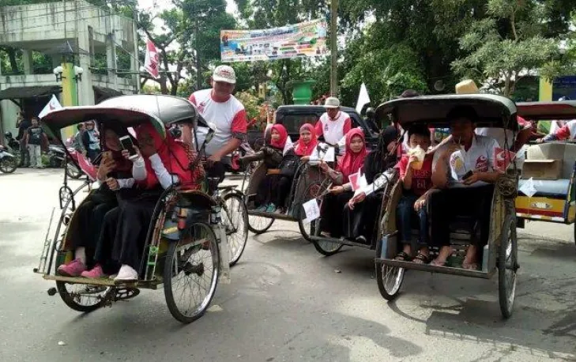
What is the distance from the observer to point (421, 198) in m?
4.62

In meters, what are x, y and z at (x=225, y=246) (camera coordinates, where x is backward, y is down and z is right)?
(-4.62, 0.62, -0.58)

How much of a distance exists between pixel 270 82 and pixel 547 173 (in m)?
22.6

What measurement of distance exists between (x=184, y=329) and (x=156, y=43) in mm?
29889

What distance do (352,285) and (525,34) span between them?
9424 millimetres

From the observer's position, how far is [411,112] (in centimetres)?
528

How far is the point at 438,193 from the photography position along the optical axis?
4.53 m

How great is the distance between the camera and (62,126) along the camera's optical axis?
167 inches

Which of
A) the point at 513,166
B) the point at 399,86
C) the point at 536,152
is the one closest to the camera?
the point at 513,166

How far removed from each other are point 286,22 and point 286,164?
15165 millimetres

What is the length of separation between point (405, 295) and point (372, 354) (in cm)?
143

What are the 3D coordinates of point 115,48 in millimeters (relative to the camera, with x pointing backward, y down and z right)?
(-26641, -7122, -9269)

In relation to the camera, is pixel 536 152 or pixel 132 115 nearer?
pixel 132 115

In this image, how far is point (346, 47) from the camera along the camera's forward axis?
19.6m

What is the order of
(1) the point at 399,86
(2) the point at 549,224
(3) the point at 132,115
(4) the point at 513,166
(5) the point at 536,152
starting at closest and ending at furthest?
(3) the point at 132,115, (4) the point at 513,166, (5) the point at 536,152, (2) the point at 549,224, (1) the point at 399,86

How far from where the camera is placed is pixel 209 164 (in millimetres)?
5262

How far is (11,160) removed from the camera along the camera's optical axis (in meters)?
16.7

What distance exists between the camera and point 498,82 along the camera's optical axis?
12.8 meters

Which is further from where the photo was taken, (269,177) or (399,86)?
(399,86)

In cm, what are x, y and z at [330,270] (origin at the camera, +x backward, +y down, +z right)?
(-570, 103, 49)

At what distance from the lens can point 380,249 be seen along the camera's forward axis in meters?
4.43

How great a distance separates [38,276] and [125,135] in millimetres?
2275

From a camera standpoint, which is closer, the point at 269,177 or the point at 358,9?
the point at 269,177
